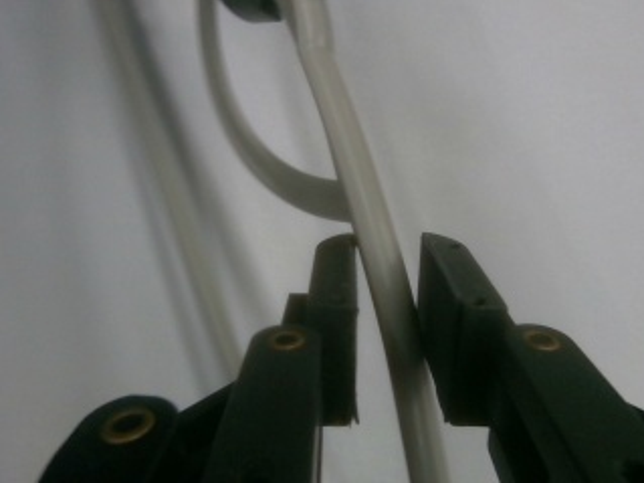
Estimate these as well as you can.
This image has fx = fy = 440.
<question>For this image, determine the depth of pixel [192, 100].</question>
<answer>Around 22.8 cm.</answer>
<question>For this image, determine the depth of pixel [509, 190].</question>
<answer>Around 25.4 cm.</answer>
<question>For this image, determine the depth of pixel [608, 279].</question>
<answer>Around 25.3 cm.</answer>
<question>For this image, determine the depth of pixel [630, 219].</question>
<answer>Around 26.9 cm.</answer>
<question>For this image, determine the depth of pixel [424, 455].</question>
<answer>Around 8.5 cm.</answer>
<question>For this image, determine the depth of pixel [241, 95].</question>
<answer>Around 23.4 cm.</answer>
